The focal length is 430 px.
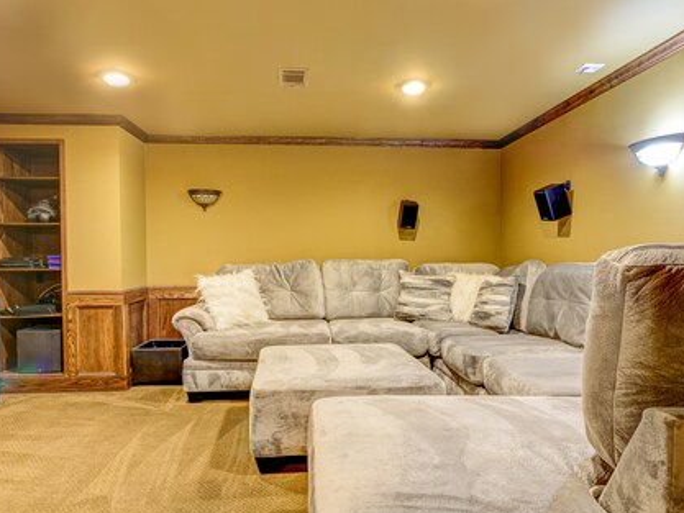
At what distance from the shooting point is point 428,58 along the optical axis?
2633mm

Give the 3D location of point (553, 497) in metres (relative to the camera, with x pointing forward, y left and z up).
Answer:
(0.93, -0.45, -0.52)

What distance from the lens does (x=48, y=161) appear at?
12.6 feet

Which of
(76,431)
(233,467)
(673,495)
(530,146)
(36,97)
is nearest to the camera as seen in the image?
(673,495)

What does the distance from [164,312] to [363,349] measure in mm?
2402

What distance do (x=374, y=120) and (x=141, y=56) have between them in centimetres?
198

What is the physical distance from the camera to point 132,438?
2451mm

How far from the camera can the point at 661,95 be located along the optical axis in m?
2.55

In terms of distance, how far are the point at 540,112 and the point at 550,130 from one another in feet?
0.56

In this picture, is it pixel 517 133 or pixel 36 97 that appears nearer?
pixel 36 97

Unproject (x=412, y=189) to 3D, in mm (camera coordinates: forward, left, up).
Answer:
(4571, -728, 698)

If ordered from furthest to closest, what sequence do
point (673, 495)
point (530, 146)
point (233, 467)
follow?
point (530, 146) > point (233, 467) > point (673, 495)

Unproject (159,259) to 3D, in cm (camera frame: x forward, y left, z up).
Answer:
(423, 183, -4)

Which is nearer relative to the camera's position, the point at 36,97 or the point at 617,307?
the point at 617,307

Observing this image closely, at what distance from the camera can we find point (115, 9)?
2025mm

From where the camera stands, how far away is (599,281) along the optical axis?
38.0 inches

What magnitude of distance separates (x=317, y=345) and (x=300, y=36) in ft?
6.40

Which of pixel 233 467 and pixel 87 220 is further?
pixel 87 220

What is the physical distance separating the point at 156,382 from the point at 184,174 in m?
2.02

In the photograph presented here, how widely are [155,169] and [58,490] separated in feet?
10.2

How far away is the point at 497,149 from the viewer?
4.65 m

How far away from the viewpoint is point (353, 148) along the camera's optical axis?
447 cm

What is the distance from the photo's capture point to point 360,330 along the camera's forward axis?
3391mm
